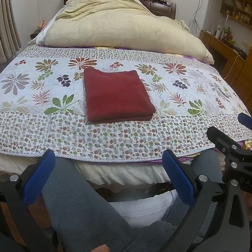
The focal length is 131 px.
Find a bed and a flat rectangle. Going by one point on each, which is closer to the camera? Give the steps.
Bed: pixel (118, 24), depth ≈ 78.0 cm
Flat rectangle: pixel (117, 94), depth ≈ 46.4 cm
Depths: 46.4 < 78.0
Answer: flat rectangle
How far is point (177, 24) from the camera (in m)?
1.081
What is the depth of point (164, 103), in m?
0.509
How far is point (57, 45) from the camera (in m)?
0.823
